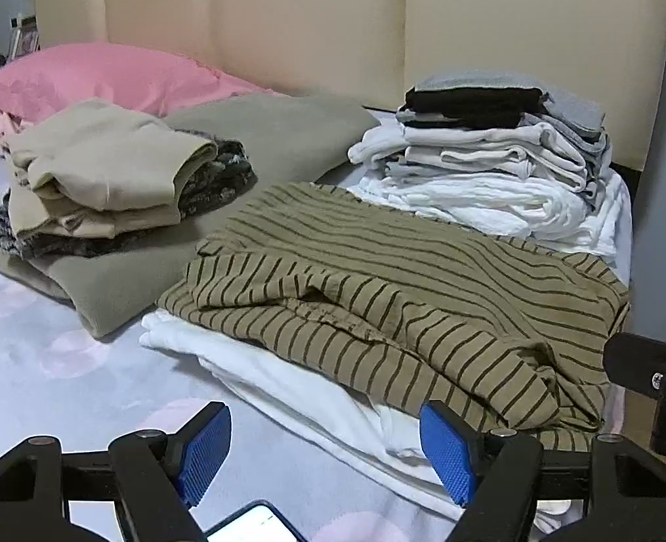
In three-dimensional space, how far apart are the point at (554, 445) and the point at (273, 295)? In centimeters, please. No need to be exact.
Roughly 20 centimeters.
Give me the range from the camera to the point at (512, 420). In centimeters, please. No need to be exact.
Roughly 23 centimeters.
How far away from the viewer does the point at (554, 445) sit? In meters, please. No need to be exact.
Roughly 0.24 meters.
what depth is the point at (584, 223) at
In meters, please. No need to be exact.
Roughly 0.47 meters.
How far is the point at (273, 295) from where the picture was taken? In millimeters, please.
Roughly 321 millimeters.
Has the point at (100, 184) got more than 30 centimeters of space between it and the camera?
Yes.
